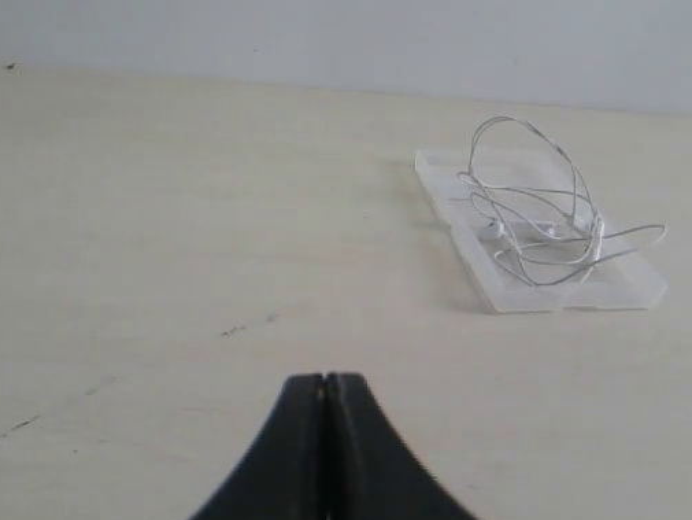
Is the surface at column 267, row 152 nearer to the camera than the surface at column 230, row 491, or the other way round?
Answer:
the surface at column 230, row 491
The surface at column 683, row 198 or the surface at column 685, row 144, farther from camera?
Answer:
the surface at column 685, row 144
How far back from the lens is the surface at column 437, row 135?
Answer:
61 cm
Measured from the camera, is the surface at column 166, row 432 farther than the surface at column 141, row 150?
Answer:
no
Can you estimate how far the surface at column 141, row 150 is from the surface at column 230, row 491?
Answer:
49 cm
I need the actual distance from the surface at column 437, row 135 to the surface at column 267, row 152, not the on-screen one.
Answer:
16 cm
